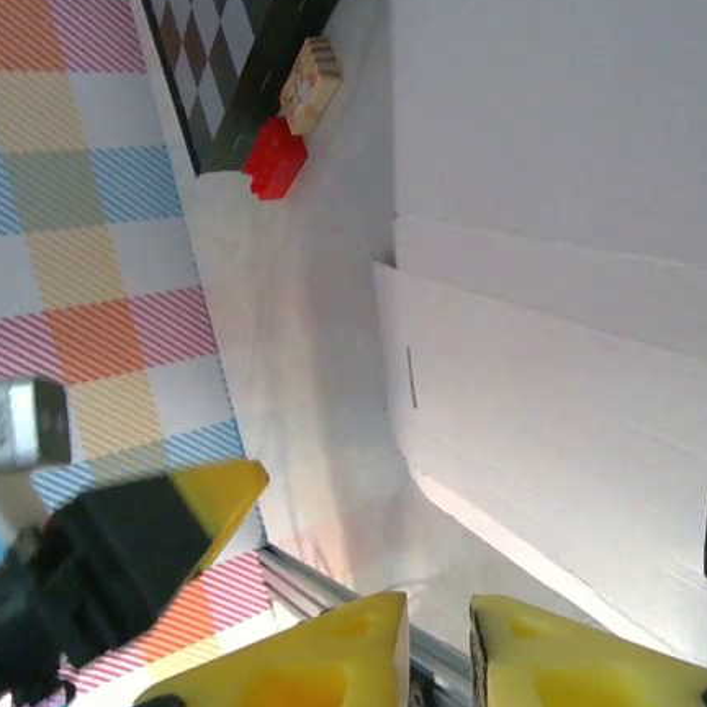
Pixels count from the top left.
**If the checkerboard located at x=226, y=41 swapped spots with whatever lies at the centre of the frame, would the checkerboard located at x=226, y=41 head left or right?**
Right

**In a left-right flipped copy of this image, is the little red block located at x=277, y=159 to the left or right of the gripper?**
Right

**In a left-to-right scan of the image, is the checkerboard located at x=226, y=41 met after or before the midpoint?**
Before

